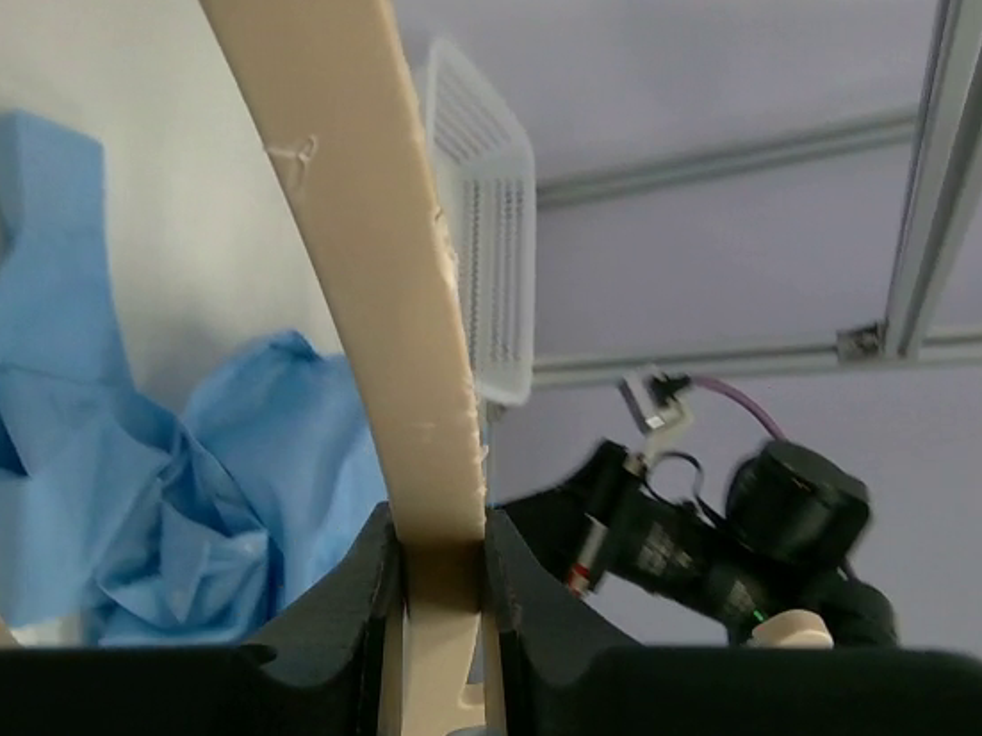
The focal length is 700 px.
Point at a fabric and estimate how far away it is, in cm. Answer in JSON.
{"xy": [130, 514], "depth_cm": 41.7}
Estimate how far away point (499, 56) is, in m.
0.753
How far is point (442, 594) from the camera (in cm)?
13.5
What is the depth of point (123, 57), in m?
0.494
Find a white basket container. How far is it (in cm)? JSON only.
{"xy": [480, 148], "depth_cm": 89.4}
